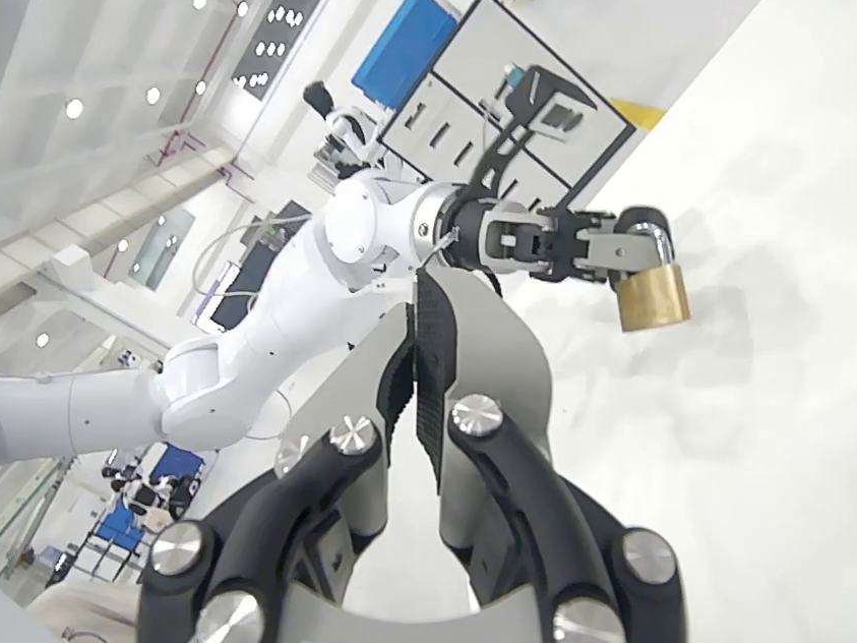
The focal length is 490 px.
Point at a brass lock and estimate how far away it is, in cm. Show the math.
Location: (652, 300)
Edge pixels: (645, 272), (657, 326)
Size in the image = √((657 − 645)² + (326 − 272)²) = 55 px
Actual size ≈ 3.6 cm
Depth = focal length × actual size / size in the image = 490 × 3.6 / 55 = 32.1 cm
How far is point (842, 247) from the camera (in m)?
0.285
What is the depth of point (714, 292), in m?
0.356
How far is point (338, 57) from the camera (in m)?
6.726
